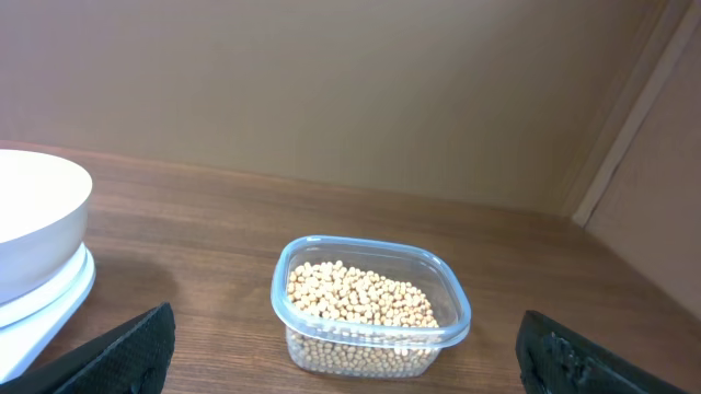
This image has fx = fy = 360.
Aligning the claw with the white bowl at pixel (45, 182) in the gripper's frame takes 278 mm left and 51 mm down.
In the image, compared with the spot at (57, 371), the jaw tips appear higher.
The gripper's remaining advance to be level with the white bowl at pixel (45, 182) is 225 mm.
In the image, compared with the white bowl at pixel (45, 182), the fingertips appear lower.
